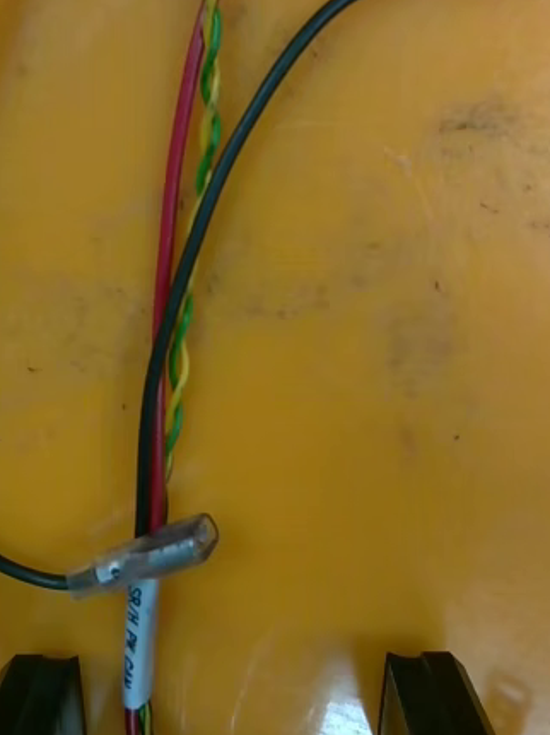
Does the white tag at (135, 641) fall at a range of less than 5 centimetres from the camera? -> No.
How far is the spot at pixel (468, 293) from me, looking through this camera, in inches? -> Depth: 3.5 inches.
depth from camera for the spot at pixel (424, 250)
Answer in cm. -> Depth: 8.7 centimetres.
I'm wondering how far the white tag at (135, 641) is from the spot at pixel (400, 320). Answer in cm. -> My estimate is 5.8 centimetres.
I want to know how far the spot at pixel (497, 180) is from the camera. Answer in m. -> It's about 0.085 metres away.
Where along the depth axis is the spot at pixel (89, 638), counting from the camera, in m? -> 0.099 metres, roughly.
